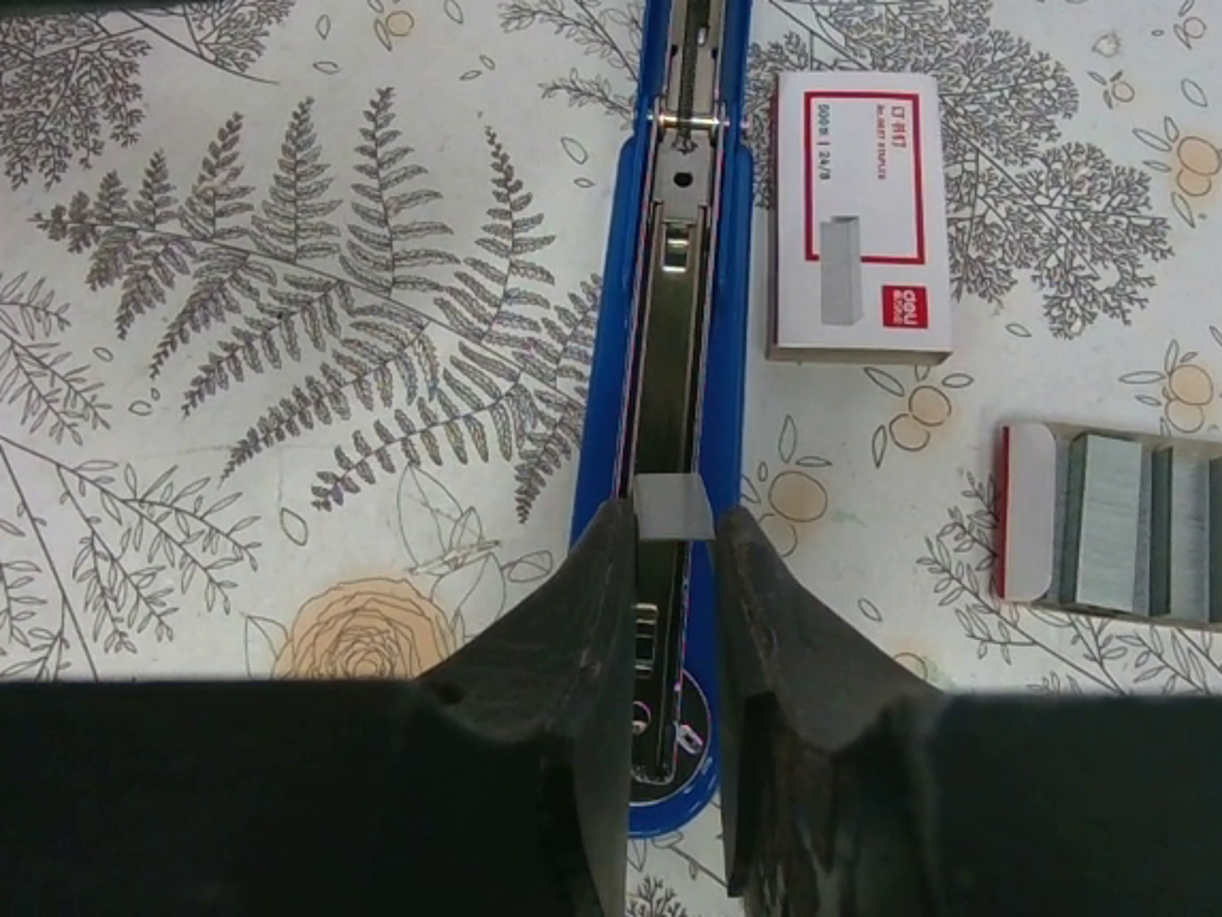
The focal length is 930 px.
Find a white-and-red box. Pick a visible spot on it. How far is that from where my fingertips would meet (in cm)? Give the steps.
Where the fingertips would meet: pixel (677, 529), depth ≈ 14.9 cm
White-and-red box: pixel (858, 310), depth ≈ 20.2 cm
Ahead = object depth − fingertip depth = 20.2 − 14.9 = 5.3 cm
Right of the fingertips ≈ 3.9 cm
Down from the fingertips ≈ -4.1 cm
Total distance = √(ahead² + right² + down²) = √(5.3² + 3.9² + (-4.1)²) = 7.8 cm
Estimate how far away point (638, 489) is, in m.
0.16
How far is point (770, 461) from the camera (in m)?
0.20
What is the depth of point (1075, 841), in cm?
3.1
